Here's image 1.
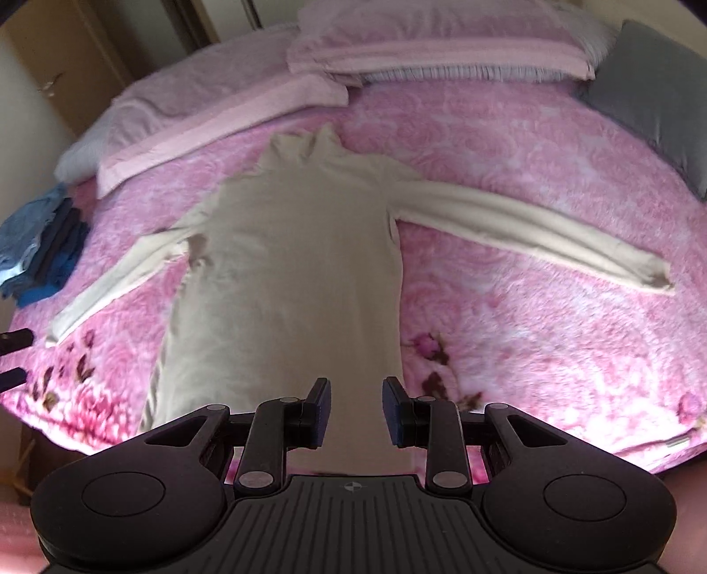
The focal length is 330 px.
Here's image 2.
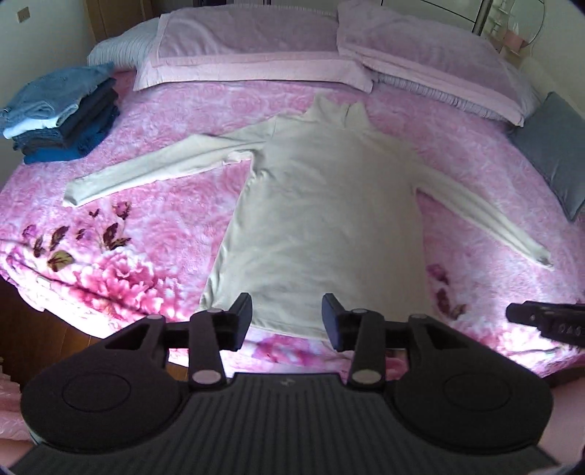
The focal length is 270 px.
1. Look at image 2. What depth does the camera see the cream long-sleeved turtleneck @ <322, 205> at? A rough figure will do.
about 20 inches
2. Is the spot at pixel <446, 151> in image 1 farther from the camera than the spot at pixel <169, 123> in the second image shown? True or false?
false
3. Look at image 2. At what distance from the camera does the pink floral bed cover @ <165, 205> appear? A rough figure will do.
about 19 inches
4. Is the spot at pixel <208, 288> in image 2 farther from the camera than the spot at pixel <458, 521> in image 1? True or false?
true
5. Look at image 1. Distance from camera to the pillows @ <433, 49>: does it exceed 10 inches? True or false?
true
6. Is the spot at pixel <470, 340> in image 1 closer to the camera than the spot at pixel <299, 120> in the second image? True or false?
true
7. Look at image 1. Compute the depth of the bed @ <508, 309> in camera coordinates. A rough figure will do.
about 15 inches
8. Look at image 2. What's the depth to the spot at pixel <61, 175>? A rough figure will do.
about 20 inches
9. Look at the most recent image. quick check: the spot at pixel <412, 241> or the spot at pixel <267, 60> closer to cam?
the spot at pixel <412, 241>
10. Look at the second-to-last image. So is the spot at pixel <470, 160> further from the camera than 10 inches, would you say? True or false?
true
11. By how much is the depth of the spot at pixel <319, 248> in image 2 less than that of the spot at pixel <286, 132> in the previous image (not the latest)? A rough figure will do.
8 inches
